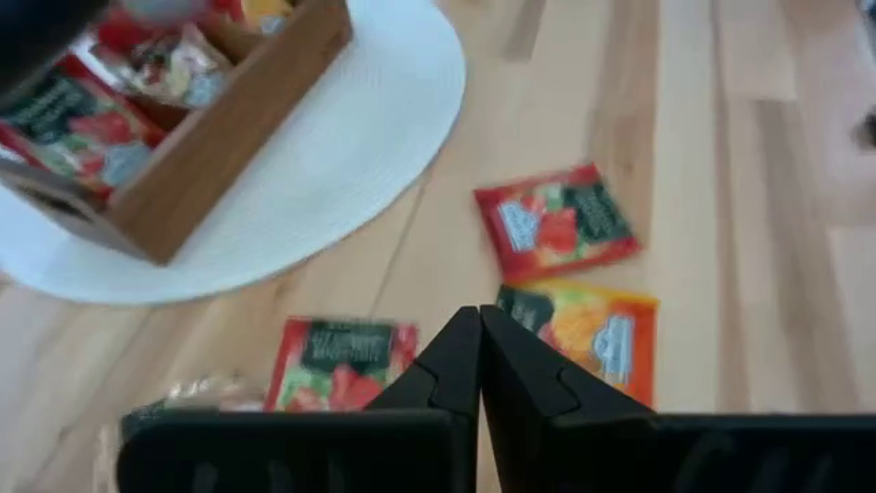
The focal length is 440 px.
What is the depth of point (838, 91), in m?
0.29
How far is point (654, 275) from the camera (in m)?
0.24
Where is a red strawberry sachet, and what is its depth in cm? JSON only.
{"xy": [557, 228], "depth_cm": 25.6}
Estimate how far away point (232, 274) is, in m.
0.26
